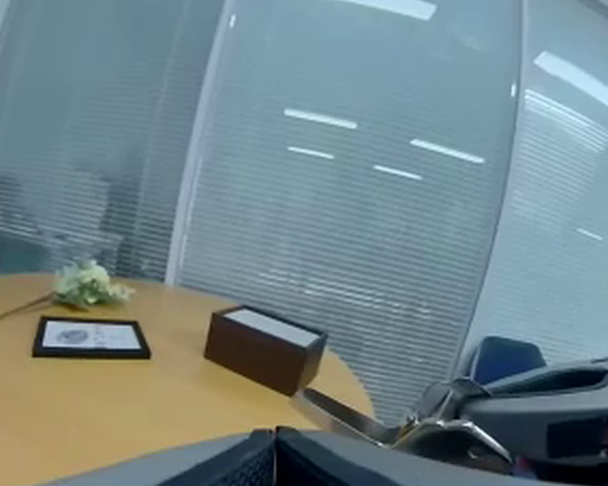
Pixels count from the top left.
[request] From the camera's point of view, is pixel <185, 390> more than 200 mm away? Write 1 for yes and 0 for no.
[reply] 1
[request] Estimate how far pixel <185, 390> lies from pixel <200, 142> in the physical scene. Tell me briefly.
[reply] About 811 mm apart.
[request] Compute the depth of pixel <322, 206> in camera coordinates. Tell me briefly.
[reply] Around 1040 mm.
